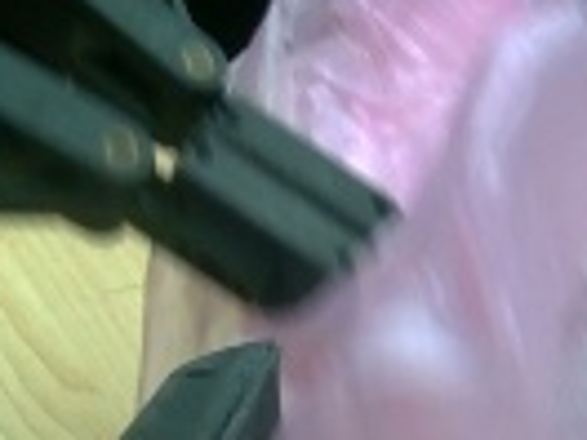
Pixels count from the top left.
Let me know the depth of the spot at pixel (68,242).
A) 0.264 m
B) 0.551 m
B
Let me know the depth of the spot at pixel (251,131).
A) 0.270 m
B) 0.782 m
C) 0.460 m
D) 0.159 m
D
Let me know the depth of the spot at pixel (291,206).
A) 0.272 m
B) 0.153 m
B
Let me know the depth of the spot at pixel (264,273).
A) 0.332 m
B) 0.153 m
B
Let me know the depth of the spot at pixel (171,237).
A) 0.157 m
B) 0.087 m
A
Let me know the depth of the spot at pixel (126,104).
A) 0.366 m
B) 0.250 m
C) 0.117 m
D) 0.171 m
D
